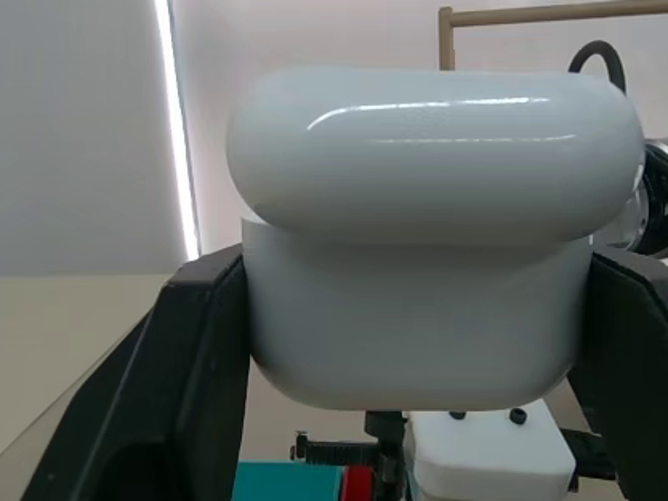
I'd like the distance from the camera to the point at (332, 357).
9.2 centimeters.
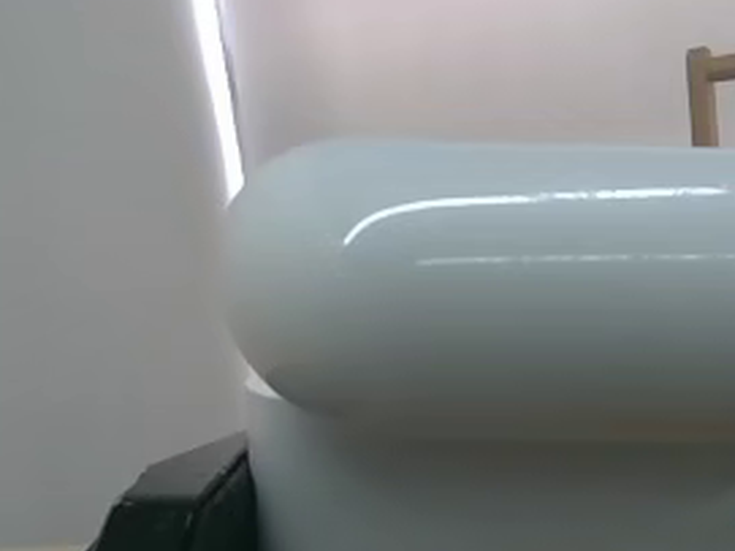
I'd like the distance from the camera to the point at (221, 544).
8.1 centimeters.
